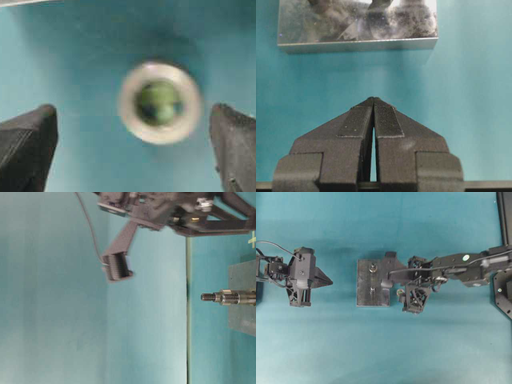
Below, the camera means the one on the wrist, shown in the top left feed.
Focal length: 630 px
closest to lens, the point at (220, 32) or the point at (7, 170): the point at (7, 170)
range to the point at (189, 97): 19.2 cm
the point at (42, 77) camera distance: 20.5 cm
